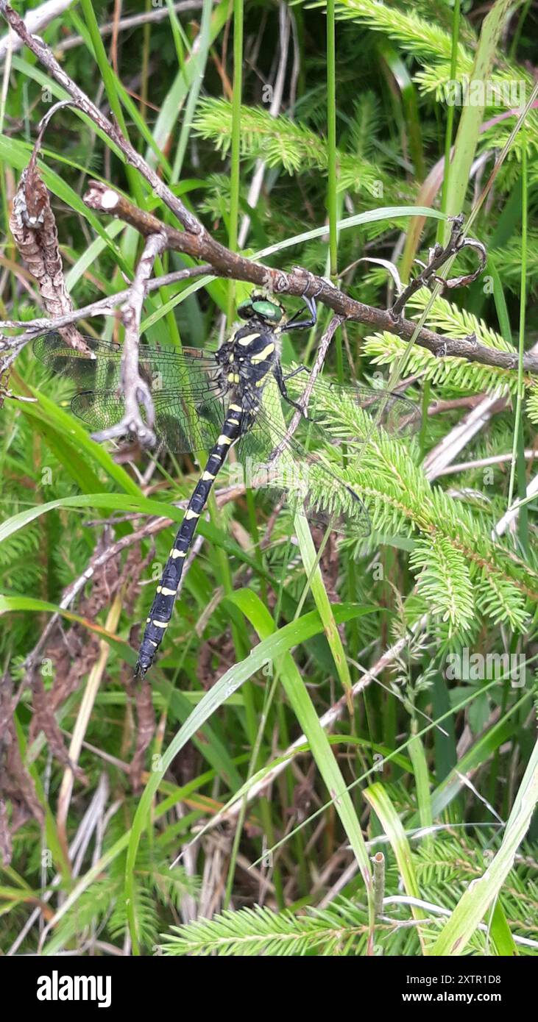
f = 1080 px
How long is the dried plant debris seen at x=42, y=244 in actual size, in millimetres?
Tip to tip, the dried plant debris seen at x=42, y=244 measures about 38 millimetres.

